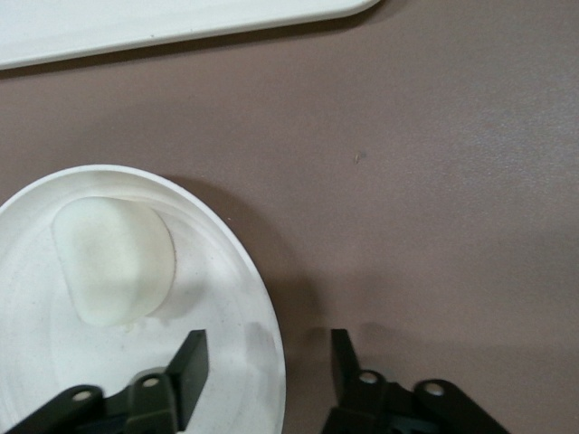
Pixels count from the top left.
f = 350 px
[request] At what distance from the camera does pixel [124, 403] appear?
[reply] 10.8 cm
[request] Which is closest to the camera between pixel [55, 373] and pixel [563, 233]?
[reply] pixel [563, 233]
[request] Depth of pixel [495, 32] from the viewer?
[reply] 15.8 cm
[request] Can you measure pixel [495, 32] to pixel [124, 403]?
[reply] 21.0 cm
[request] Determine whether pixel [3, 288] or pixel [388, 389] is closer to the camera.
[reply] pixel [388, 389]
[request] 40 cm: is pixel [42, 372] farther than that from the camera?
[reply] no
